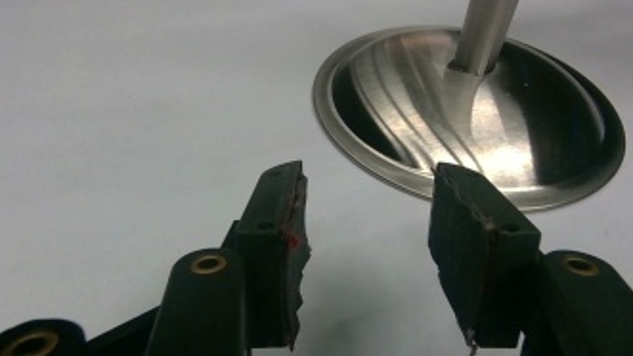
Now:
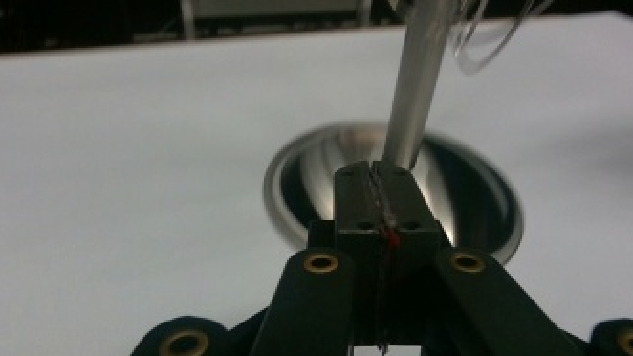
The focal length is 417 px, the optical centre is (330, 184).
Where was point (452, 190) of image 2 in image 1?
[535, 101]
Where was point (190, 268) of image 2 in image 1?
[235, 183]
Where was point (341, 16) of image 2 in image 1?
out of view
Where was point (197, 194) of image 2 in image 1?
[238, 104]
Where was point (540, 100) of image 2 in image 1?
[629, 6]
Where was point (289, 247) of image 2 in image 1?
[349, 160]
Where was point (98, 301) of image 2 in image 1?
[134, 216]
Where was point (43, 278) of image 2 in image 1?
[72, 190]
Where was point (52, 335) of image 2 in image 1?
[85, 251]
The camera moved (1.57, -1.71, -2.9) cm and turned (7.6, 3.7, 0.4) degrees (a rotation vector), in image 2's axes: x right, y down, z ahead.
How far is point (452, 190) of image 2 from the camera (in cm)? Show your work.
Match in image 1: (535, 101)
Lens distortion: small
With the camera's turn undone = (535, 101) rotated by (-7.6, -3.7, -0.4) degrees = (499, 158)
Shift in x = 499 - 452 = 47 px
Pixels from centre = 499 - 330 = 169 px
Depth = (focal length × move right - pixels from centre × move ahead) / shift = (417 × 1.57 - 169 × (-2.9)) / 47 = (654.69 - (-490.1)) / 47 = 1144.79 / 47 = 24.4 cm
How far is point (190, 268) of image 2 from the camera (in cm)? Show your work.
Match in image 1: (235, 183)
Lens distortion: small
With the camera's turn undone = (235, 183) rotated by (-7.6, -3.7, -0.4) degrees = (205, 240)
Shift in y = 240 - 268 = -28 px
Pixels from centre = 240 - 184 = 56 px
Depth = (focal length × move down - pixels from centre × move ahead) / shift = (417 × (-1.71) - 56 × (-2.9)) / (-28) = (-713.07 - (-162.4)) / (-28) = -550.67 / (-28) = 19.7 cm
